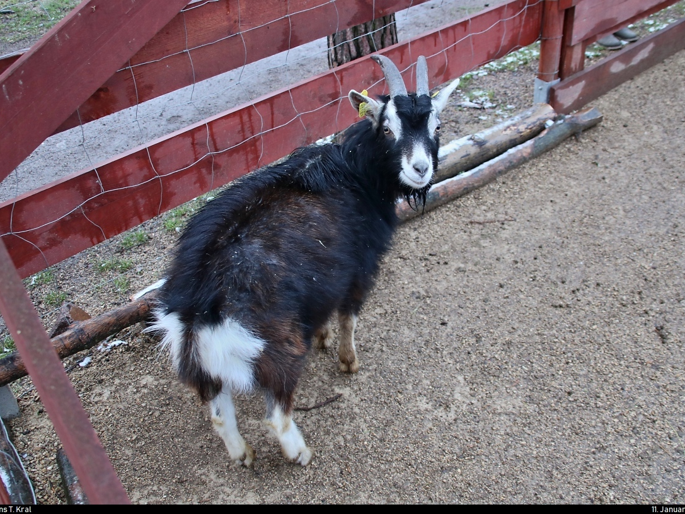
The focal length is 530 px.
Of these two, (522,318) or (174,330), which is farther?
(522,318)

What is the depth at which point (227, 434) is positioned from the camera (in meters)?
2.97

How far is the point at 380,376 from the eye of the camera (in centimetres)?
359

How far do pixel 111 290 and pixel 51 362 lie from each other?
10.5 feet

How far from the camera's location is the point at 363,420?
3.31 metres

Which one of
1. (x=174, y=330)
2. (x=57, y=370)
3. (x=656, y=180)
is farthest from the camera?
(x=656, y=180)

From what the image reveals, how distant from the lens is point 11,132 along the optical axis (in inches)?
119

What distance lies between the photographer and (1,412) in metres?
3.32

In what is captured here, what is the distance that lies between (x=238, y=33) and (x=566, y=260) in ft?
10.1

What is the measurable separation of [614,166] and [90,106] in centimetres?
459

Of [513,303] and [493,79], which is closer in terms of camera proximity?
[513,303]

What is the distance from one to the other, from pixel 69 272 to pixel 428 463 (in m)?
3.40

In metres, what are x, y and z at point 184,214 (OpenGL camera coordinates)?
(-1.49, 0.41, -5.03)

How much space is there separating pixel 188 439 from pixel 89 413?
72 centimetres

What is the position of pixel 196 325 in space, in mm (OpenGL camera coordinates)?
(-717, -337, -2609)

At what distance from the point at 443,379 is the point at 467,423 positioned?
1.18 ft

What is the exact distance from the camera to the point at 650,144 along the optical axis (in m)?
5.33

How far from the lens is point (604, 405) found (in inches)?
126

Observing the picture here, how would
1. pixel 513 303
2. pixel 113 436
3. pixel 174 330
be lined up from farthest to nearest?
pixel 513 303 → pixel 113 436 → pixel 174 330

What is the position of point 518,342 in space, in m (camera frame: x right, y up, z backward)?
(1.22, -0.59, -3.67)

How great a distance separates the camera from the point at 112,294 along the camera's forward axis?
427 centimetres

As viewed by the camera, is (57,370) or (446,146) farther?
(446,146)

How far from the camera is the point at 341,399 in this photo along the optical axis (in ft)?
11.4
